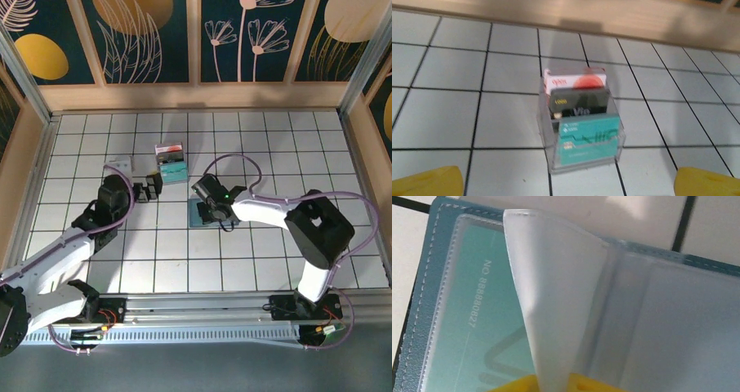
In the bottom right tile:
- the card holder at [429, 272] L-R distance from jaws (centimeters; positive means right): -5
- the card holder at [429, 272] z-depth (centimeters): 11
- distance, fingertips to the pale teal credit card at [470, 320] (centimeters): 4
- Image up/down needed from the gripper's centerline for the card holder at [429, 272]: up
